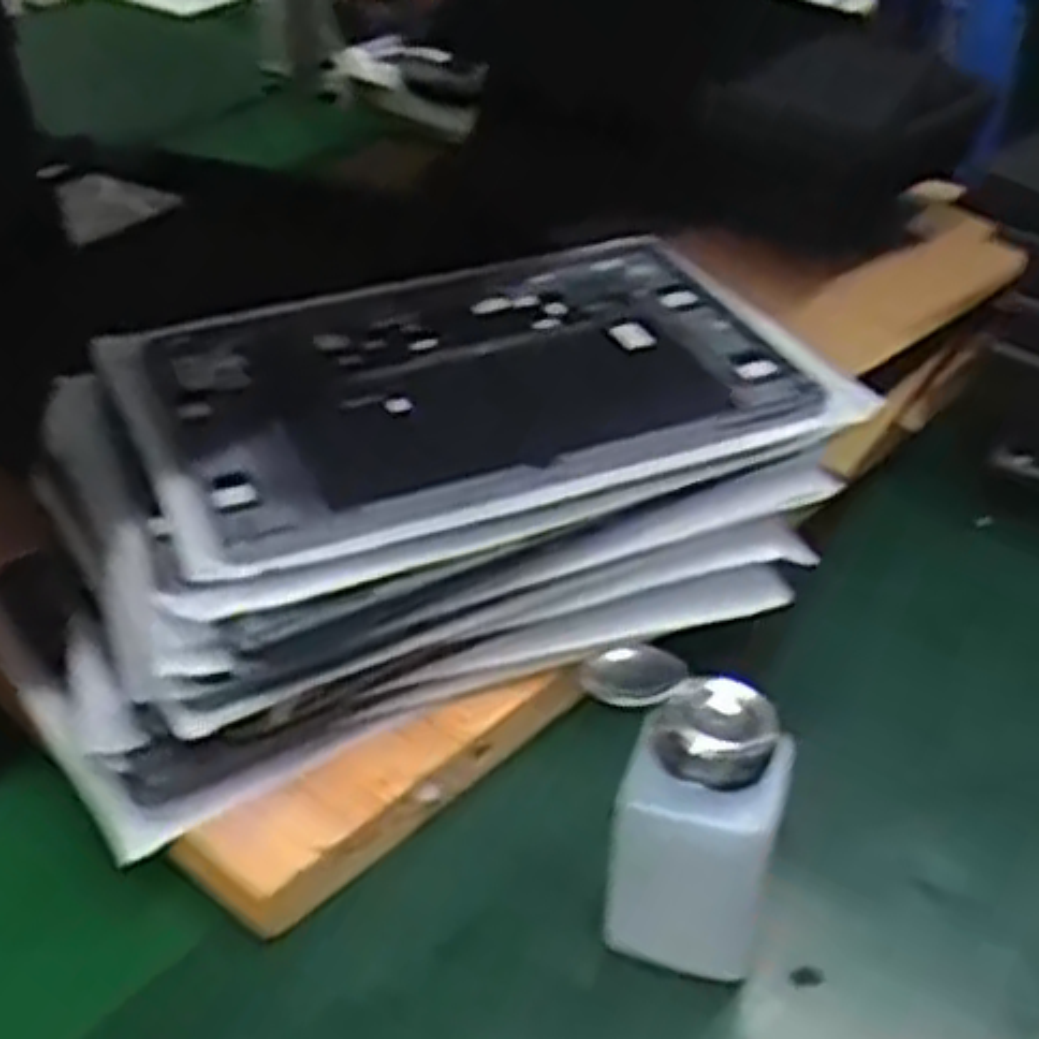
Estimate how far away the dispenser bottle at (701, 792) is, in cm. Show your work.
Opposite edges: (673, 656), (698, 978)
Physical span ≈ 11.0 cm
Span in pixels = √((698 − 673)² + (978 − 656)²) = 323 px
Focal length ≈ 1360 px
Depth = focal length × physical span / span in pixels = 1360 × 11.0 / 323 = 46.3 cm
